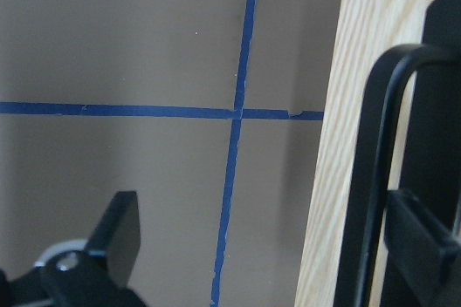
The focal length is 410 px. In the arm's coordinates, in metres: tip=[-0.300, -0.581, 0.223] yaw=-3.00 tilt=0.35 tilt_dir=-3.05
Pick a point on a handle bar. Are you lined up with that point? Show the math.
Handle bar: at (380, 158)
Going straight down, the gripper lands at: (165, 97)
Error right in the image ≈ 0.032 m
Error up in the image ≈ 0.024 m (as if seen from straight overhead; perspective puts the point's pixel below the landing spot)
Image right, in the arm's axes = (cos(yaw), sin(yaw)) = (cos(-3.00), sin(-3.00)) = (-0.990, -0.141)
Image up, in the arm's axes = (-sin(yaw), cos(yaw)) = (0.141, -0.990)
Move = error right × image right + error up × image up = 0.032 × (-0.990, -0.141) + 0.024 × (0.141, -0.990) = (-0.028, -0.028) m
Goal = tip + move = (-0.300, -0.581) + (-0.028, -0.028) = (-0.328, -0.609) m
Distance to move = √((-0.028)² + (-0.028)²) = 0.040 m
Lined up (within 0.02 m)? 0.040 ≥ 0.02, so no
